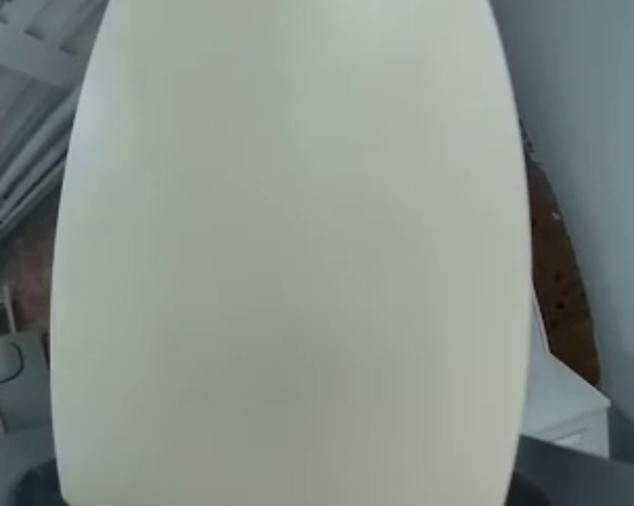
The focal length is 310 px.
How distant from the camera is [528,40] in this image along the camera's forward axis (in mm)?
847

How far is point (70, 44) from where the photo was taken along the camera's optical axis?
1.279 meters

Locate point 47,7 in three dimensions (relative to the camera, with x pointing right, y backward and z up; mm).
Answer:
(-1342, -994, 1250)

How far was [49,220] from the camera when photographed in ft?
6.581

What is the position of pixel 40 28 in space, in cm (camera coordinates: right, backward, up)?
(-144.5, -107.3, 119.8)

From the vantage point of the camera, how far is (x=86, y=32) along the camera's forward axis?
49.81 inches

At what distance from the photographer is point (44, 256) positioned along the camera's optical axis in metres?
2.031

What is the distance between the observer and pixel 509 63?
1.020m

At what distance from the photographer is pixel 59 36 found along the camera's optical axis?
119.1cm

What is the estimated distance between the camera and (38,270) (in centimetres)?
206.5

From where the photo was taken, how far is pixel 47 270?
2.024 meters

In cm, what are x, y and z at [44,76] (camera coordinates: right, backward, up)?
(-148.9, -122.5, 97.8)
